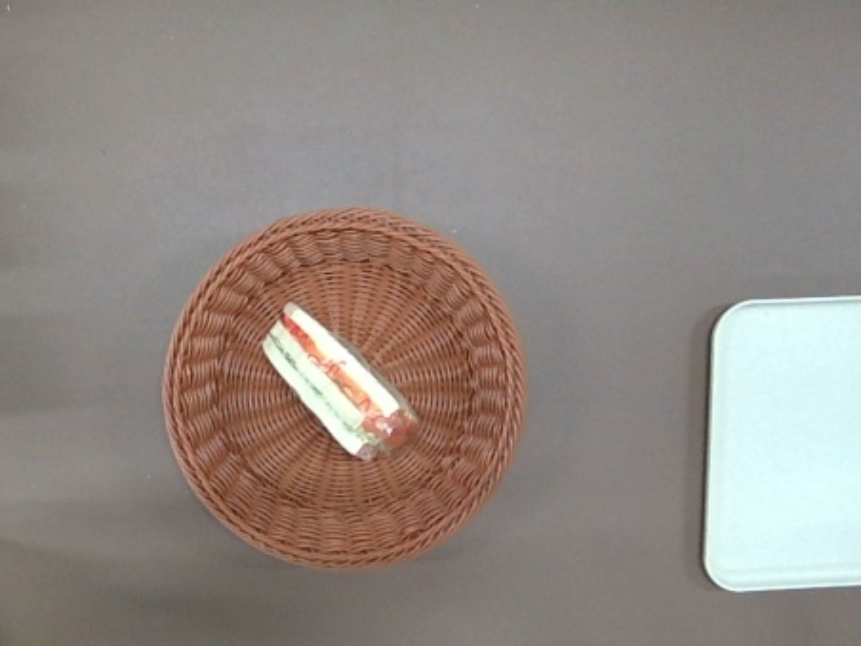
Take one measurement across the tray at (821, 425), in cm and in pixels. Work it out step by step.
Physical span ≈ 25.3 cm
Edge pixels: (821, 298), (821, 585)
Apparent span = 585 − 298 = 287 px
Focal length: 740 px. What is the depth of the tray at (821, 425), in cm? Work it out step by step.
Depth = focal length × physical span / apparent span = 740 × 25.3 / 287 = 65.2 cm
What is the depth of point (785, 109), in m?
0.594
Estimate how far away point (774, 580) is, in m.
0.650
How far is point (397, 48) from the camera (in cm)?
58.3
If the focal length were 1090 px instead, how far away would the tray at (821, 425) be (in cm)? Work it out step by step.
Depth = focal length × physical span / apparent span = 1090 × 25.3 / 287 = 96.1 cm
